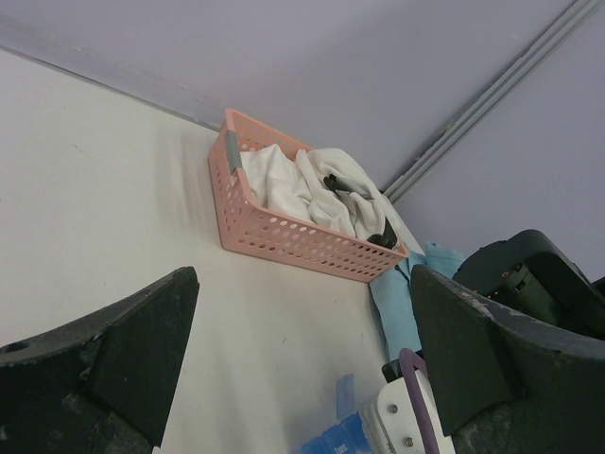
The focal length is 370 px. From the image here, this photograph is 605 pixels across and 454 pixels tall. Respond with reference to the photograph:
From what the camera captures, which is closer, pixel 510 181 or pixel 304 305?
pixel 304 305

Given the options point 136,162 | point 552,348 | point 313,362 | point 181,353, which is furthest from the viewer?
point 136,162

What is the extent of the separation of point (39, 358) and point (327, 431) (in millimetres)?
317

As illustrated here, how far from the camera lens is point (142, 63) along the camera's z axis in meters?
0.541

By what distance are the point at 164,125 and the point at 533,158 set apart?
2.339 ft

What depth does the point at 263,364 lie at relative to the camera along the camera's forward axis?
366mm

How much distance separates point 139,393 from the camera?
97 millimetres

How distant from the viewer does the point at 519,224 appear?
759mm

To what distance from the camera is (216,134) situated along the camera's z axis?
62.1 centimetres

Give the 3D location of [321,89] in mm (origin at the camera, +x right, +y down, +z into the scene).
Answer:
(26, -255, 687)

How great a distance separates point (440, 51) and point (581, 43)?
0.285m

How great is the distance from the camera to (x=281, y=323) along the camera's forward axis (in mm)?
419

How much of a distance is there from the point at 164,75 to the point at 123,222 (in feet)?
0.977

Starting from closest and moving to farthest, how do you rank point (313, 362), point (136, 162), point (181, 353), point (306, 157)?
1. point (181, 353)
2. point (313, 362)
3. point (136, 162)
4. point (306, 157)

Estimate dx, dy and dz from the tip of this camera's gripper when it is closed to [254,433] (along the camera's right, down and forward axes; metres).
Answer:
(-0.043, 0.157, 0.162)

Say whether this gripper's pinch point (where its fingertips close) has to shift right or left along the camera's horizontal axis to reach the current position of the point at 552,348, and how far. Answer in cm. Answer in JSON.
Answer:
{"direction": "right", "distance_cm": 4.8}

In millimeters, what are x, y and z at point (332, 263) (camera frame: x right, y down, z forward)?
(34, 53, 526)

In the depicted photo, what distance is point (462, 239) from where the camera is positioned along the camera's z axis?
2.762 feet

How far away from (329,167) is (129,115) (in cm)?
29.3

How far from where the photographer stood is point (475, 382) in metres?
0.091

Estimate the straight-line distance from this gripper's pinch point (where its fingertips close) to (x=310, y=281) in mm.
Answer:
363

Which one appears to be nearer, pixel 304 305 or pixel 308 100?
pixel 304 305

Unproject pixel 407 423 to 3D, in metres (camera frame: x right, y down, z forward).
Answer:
(0.061, 0.120, 0.222)

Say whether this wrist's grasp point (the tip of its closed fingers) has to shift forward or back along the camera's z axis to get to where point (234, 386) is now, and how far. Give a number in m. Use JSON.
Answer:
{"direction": "forward", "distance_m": 0.181}

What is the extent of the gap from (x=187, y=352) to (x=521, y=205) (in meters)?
0.718

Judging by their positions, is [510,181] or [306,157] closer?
[306,157]

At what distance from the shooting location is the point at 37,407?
0.201ft
